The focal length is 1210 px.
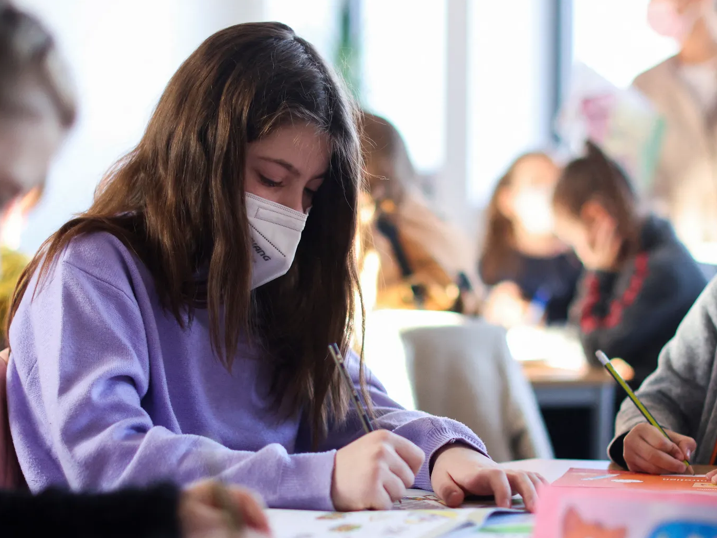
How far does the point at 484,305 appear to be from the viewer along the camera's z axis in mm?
4290

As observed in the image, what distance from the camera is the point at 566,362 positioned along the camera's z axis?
383cm

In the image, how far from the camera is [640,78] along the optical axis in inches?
145

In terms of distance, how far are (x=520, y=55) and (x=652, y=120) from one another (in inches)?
81.5

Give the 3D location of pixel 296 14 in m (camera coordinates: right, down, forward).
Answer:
(-0.35, -1.43, 6.92)

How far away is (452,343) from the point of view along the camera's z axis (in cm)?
264

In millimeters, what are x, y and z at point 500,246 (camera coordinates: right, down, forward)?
(521, -80, 4461)

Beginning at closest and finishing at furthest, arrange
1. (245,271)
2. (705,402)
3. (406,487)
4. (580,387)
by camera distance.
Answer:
1. (406,487)
2. (245,271)
3. (705,402)
4. (580,387)

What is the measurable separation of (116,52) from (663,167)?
3666mm

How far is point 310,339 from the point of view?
1.48 metres

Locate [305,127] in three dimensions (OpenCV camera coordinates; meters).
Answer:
(-0.06, -0.16, 1.41)

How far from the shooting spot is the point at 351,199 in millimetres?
1530

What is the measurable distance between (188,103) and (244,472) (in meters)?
0.46

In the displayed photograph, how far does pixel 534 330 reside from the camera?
432cm

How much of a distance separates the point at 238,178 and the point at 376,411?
0.35m

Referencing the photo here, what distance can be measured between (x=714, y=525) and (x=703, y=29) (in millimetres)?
2997

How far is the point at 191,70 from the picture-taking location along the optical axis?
4.63 ft

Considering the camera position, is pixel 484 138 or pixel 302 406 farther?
pixel 484 138

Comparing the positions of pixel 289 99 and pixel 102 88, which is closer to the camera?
pixel 289 99

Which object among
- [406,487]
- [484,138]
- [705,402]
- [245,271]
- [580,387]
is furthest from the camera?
[484,138]

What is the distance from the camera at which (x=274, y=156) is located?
55.0 inches

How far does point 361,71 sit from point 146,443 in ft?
15.7
